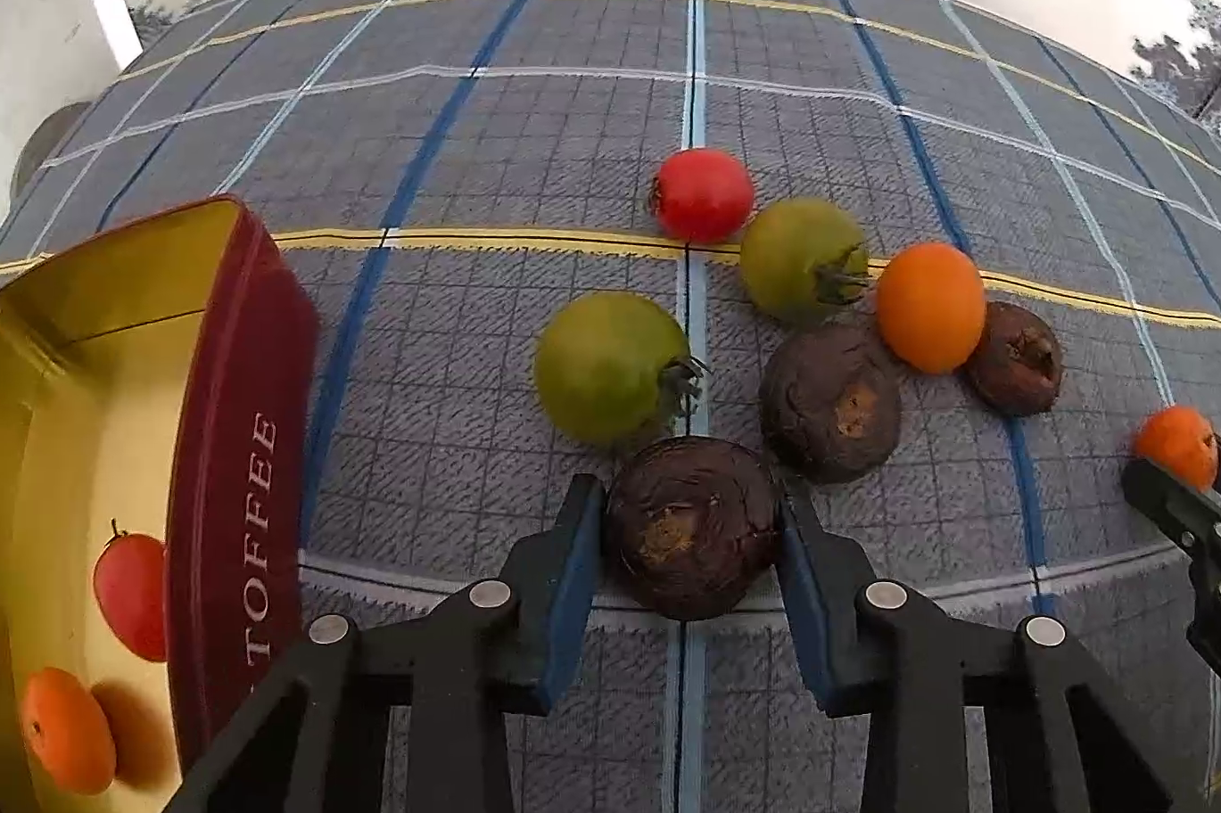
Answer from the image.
Prompt: To drag a selection box from the center of the red tomato @ (699, 201) to the center of the dark purple-brown round fruit @ (689, 530) in top-origin pixel coordinates, would the y displacement be negative or positive?
Response: positive

Prompt: Relative to the dark purple-brown round fruit @ (689, 530), does the red tomato @ (699, 201) belong to the background or the foreground of the shot?
Response: the background

Prompt: Would the red tomato @ (699, 201) have a bigger row number than the dark purple-brown round fruit @ (689, 530) in an image array where row 0 is the top?
Response: no

